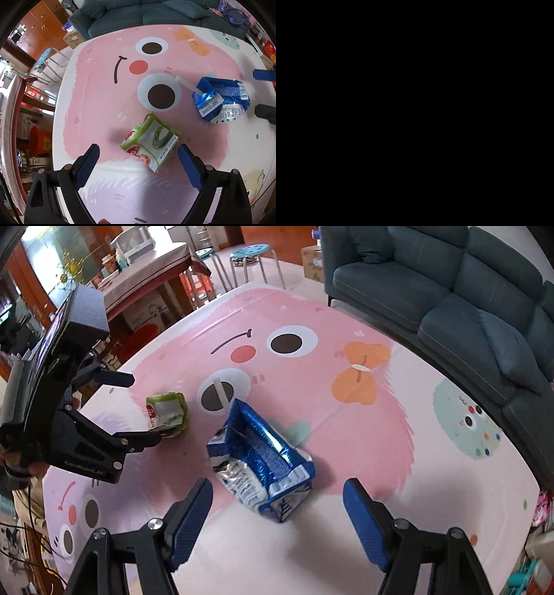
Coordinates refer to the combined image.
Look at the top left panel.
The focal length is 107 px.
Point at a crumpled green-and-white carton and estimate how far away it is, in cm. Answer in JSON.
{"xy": [151, 143], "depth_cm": 12.2}
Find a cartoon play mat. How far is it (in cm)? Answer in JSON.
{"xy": [96, 103], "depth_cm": 17.1}
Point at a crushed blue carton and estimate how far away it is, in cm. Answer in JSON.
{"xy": [222, 100], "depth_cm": 10.0}
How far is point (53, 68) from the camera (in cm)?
132.2
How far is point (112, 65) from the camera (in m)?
0.185
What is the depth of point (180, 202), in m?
0.111
